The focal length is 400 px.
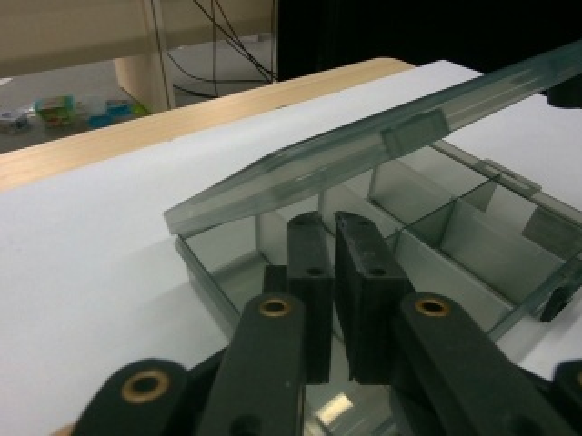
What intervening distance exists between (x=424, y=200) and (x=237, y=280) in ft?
0.415

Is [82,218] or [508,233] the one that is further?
[82,218]

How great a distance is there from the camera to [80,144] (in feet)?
1.234

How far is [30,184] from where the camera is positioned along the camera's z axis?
29.1cm

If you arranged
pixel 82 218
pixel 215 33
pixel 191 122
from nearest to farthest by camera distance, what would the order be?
pixel 82 218, pixel 191 122, pixel 215 33

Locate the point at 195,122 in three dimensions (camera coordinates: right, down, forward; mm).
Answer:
(-101, -102, 419)

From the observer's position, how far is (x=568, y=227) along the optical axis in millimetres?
222

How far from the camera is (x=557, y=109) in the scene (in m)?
0.436

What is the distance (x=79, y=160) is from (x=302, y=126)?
207mm

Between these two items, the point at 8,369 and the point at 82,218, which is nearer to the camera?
the point at 8,369

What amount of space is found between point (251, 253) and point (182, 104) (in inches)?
70.93

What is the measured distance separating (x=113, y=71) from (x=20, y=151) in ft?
6.914

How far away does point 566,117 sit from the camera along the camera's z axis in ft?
1.384

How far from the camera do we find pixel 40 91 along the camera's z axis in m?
1.971

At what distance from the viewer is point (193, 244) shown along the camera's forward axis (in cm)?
22.0

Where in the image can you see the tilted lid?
(384, 144)

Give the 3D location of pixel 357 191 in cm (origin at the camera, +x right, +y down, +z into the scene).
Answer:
(4.8, -1.9, 28.6)

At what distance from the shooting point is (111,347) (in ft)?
0.635
